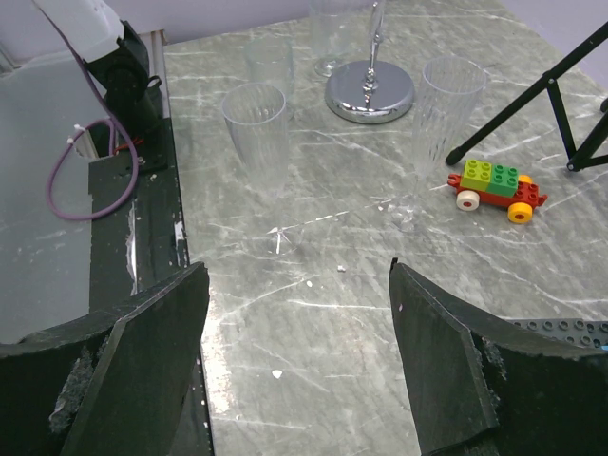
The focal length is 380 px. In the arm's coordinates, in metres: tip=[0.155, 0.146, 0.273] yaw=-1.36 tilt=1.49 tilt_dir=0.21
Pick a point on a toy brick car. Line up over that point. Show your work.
Toy brick car: at (484, 182)
Going straight down, the gripper lands at: (322, 399)
Offset right in the image ≈ 0.204 m
Offset up in the image ≈ 0.238 m
Image right, in the arm's axes = (cos(yaw), sin(yaw)) = (cos(-1.36), sin(-1.36)) = (0.209, -0.978)
Image up, in the arm's axes = (-sin(yaw), cos(yaw)) = (0.978, 0.209)
Move = offset right · image right + offset up · image up = 0.204 · (0.209, -0.978) + 0.238 · (0.978, 0.209) = (0.275, -0.150) m
Goal = tip + move = (0.155, 0.146) + (0.275, -0.150) = (0.430, -0.004) m
Length of the move = √(0.275² + (-0.150)²) = 0.313 m
Lined up to begin with (within 0.02 m)? 0.313 ≥ 0.02, so no
